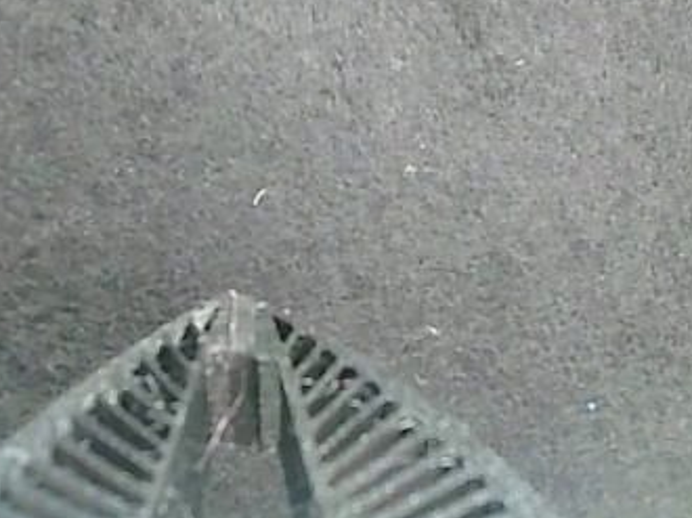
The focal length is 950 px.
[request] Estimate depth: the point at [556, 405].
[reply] 17.7 cm.
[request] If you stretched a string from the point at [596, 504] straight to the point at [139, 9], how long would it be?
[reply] 12.0 cm.
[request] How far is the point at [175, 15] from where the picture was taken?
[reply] 16.9 cm.
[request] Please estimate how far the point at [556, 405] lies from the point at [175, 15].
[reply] 9.9 cm.
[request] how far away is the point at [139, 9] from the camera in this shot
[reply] 16.8 cm.
